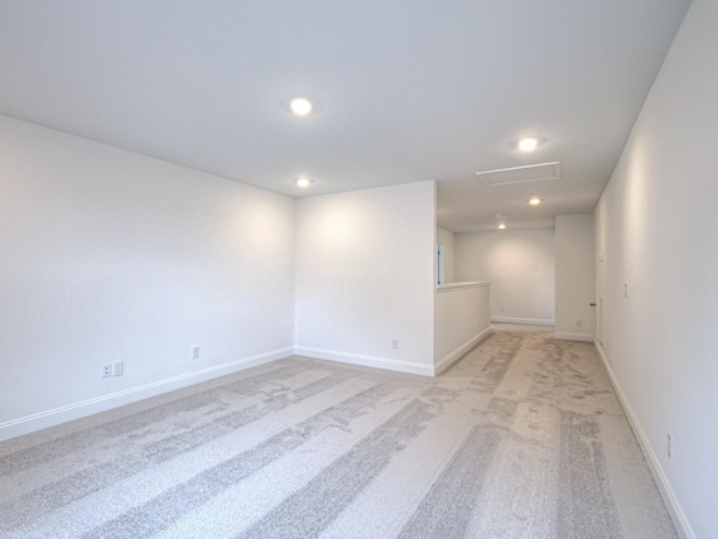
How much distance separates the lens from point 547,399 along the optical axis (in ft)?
11.4

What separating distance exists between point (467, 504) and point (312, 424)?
133cm

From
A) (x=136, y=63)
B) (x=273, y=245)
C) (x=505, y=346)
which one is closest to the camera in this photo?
(x=136, y=63)

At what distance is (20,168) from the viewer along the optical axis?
265cm

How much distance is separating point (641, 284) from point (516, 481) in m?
1.60

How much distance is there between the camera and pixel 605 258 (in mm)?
4656

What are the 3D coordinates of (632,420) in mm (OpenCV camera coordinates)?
(2076, 1150, 2809)

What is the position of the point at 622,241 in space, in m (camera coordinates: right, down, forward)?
(2.38, -0.25, 3.34)

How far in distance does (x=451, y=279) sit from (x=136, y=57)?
8.68 m

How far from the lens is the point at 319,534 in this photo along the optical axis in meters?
1.63

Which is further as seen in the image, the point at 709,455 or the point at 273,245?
the point at 273,245

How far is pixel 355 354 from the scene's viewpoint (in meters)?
4.83

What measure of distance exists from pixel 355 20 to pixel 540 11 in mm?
815

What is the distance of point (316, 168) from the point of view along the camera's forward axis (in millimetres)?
3876

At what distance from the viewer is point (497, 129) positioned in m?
2.87

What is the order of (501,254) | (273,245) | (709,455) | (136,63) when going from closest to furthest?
1. (709,455)
2. (136,63)
3. (273,245)
4. (501,254)

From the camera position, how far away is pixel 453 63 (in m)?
1.99

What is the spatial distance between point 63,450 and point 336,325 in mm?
3129

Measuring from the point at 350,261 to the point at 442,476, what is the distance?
3119mm

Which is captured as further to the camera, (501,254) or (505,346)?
(501,254)

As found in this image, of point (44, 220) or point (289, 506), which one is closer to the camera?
point (289, 506)

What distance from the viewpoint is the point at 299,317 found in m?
5.30

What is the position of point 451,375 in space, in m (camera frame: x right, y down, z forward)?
(1.09, 1.26, 4.32)
